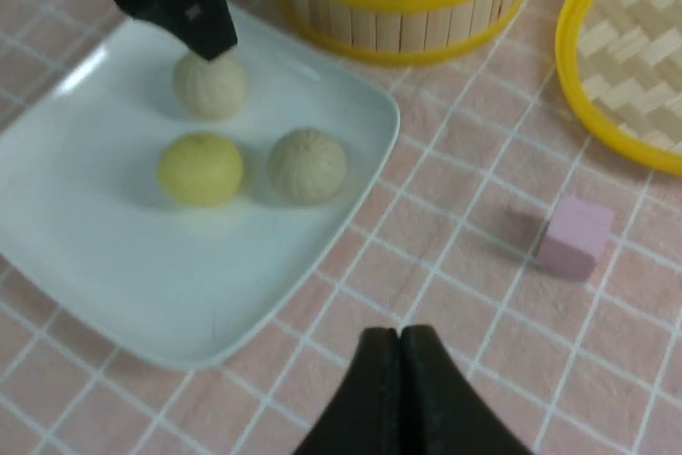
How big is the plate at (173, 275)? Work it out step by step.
Actual size ≈ 25.4 cm
Edge pixels: (66, 309), (286, 36)
Size in the image = sqrt((286 - 66)^2 + (309 - 36)^2) = 351 px
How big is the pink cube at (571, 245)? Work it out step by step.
Actual size ≈ 5.2 cm
Edge pixels: (560, 276), (589, 202)
Size in the image = sqrt((589 - 560)^2 + (276 - 202)^2) = 79 px
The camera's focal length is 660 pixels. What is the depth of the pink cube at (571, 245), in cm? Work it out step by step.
Distance from the camera = focal length * actual size / size in the image = 660 * 5.2 / 79 = 43.4 cm
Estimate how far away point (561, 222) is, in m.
0.41
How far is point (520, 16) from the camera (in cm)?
55.2
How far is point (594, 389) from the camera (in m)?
0.39
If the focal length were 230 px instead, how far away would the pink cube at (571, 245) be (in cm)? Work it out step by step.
Distance from the camera = focal length * actual size / size in the image = 230 * 5.2 / 79 = 15.1 cm
